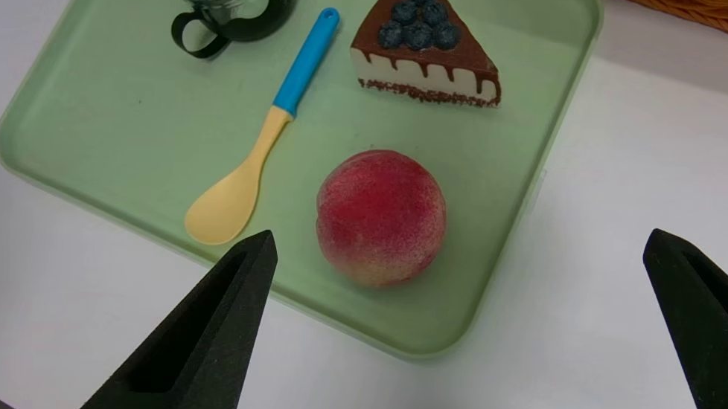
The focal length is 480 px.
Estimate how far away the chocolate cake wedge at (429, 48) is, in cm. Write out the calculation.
Real size ≈ 8.0 cm
Endpoints: (352, 40), (486, 54)
Size in pixels = √((486 - 352)² + (54 - 40)²) = 135 px
Depth = focal length × real size / size in pixels = 480 × 8.0 / 135 = 28.4 cm
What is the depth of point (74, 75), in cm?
36.8
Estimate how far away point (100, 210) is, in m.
0.342
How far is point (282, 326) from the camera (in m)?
0.307
